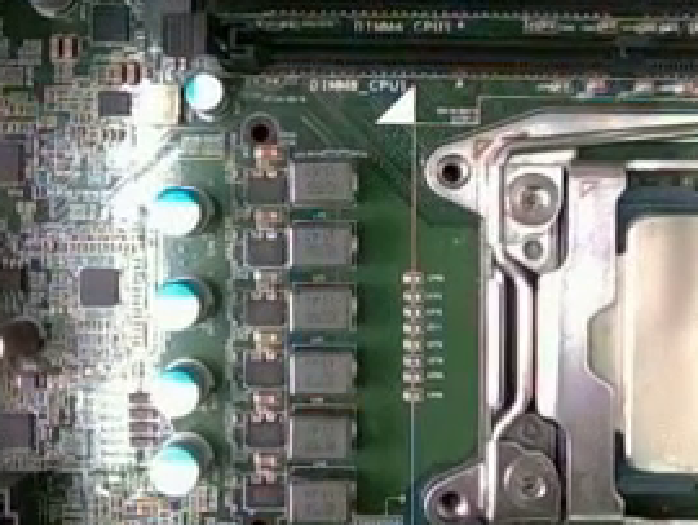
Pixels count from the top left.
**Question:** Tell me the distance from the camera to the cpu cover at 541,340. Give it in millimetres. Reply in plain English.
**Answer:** Roughly 166 mm.

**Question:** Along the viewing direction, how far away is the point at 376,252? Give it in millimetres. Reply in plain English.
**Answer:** It's 172 mm away.

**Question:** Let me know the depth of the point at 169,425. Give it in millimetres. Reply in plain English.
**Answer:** Close to 174 mm.

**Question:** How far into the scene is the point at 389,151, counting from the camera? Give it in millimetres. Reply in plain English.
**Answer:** It's 171 mm away.

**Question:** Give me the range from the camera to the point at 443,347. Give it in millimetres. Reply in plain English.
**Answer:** Somewhere near 172 mm.

